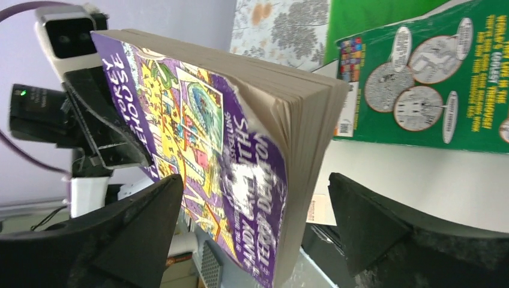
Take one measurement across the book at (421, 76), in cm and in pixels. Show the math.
True size: about 12.8 cm
Edges: (421, 17), (421, 146)
Apparent size = 146 - 17 = 129 px
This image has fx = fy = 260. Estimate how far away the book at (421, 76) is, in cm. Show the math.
Distance from the camera = focal length * true size / apparent size = 260 * 12.8 / 129 = 25.8 cm
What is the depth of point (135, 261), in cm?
9.4
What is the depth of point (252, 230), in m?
0.147
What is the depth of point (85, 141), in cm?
34.2
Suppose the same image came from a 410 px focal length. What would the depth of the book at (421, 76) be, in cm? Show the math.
Distance from the camera = focal length * true size / apparent size = 410 * 12.8 / 129 = 40.7 cm
